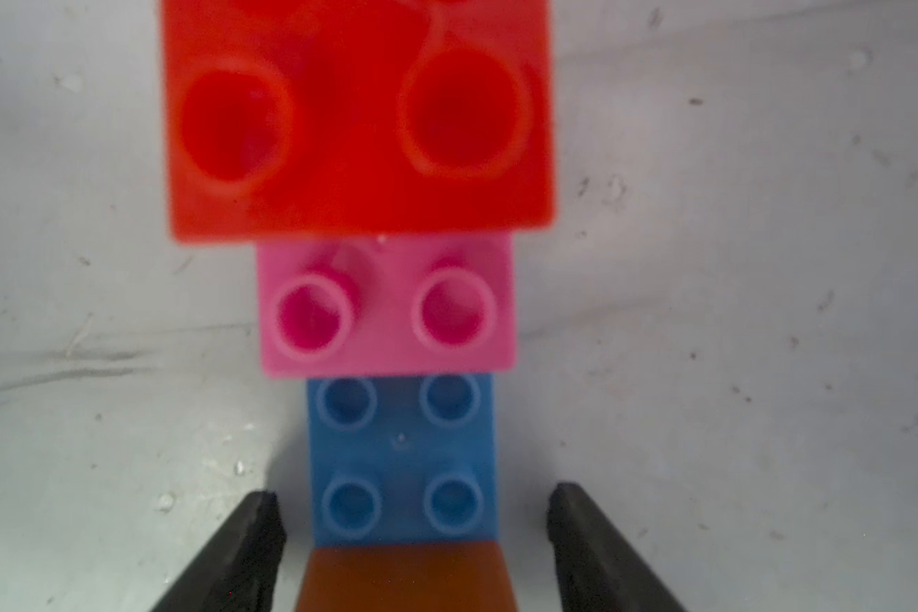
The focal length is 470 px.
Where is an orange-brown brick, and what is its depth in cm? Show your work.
Position in the image: (396, 607)
Edge pixels: (297, 606), (515, 606)
Size in pixels = 515 − 297 = 218 px
Physical size ≈ 3.1 cm
Distance = focal length × physical size ÷ size in pixels = 470 × 3.1 ÷ 218 = 6.7 cm
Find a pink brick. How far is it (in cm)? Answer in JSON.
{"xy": [400, 304], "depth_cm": 5.6}
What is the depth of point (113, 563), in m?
0.100
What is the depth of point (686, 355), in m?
0.097
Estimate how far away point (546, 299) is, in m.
0.097
